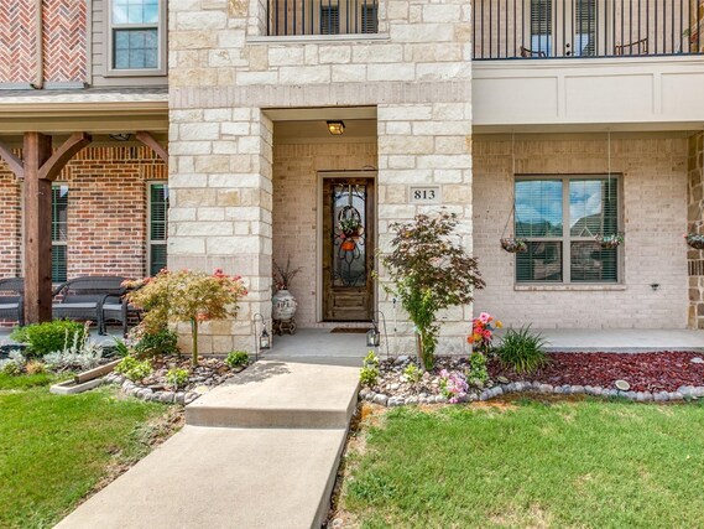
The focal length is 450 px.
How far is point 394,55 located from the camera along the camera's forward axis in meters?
5.15

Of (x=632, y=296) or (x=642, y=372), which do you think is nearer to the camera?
(x=642, y=372)

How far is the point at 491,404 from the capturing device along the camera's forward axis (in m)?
4.07

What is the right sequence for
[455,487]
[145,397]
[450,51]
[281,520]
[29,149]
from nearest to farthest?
[281,520]
[455,487]
[145,397]
[450,51]
[29,149]

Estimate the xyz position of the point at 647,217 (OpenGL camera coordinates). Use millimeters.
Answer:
(4727, 751, -7022)

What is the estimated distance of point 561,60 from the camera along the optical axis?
560 centimetres

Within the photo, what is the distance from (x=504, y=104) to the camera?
224 inches

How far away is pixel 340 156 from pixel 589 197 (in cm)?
415

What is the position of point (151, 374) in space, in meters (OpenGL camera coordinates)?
(-2.05, -1.13, -4.67)

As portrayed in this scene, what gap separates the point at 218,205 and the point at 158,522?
365 cm

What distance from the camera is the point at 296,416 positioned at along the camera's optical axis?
3.53 metres

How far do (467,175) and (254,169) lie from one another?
2.46 metres

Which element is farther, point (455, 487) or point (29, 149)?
point (29, 149)

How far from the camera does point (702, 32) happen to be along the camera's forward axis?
21.8 feet

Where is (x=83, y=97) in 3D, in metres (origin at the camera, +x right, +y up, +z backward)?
(-3.40, 2.12, -5.82)

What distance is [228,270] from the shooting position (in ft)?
17.3

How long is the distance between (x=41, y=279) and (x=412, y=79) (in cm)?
543

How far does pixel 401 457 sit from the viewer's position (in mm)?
3065

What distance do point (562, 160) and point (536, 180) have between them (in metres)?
0.49

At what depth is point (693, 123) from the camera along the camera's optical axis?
557 cm

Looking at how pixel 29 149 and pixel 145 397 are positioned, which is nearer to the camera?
pixel 145 397

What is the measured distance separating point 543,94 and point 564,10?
2643 millimetres

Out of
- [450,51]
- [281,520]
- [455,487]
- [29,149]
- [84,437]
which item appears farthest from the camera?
[29,149]
